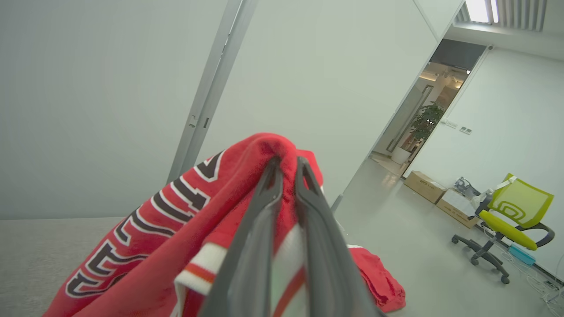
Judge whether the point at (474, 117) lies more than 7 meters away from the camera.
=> no
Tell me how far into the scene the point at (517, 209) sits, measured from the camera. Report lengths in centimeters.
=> ~215.3 centimeters
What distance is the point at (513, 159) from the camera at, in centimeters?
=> ~267.1 centimeters
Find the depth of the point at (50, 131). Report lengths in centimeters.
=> ~47.2 centimeters
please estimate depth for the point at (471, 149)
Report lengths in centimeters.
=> ~305.4 centimeters
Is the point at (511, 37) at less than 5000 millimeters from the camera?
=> yes
